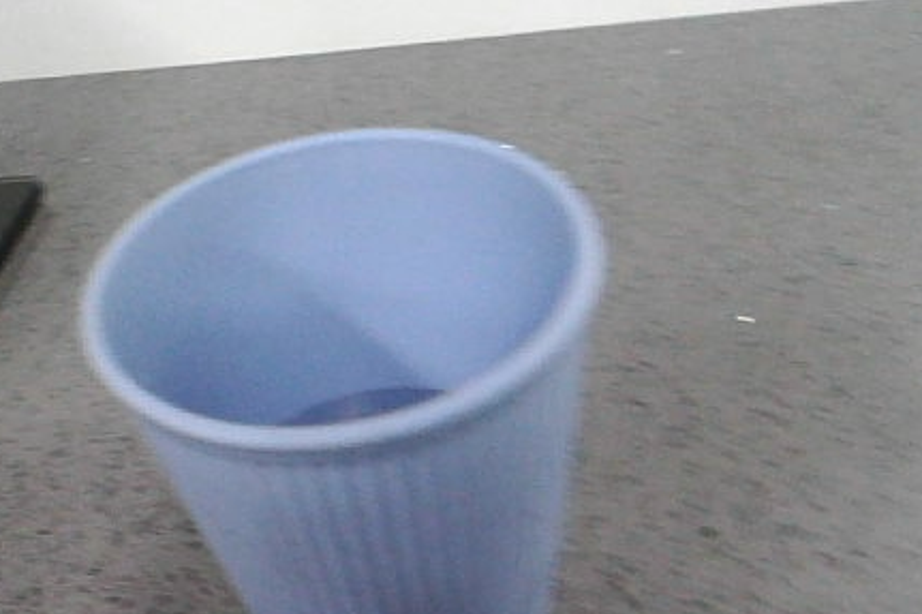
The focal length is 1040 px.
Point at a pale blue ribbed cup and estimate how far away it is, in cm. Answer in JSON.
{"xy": [339, 328], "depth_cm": 21.7}
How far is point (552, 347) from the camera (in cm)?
14.6
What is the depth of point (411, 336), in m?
0.217
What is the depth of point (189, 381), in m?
0.195
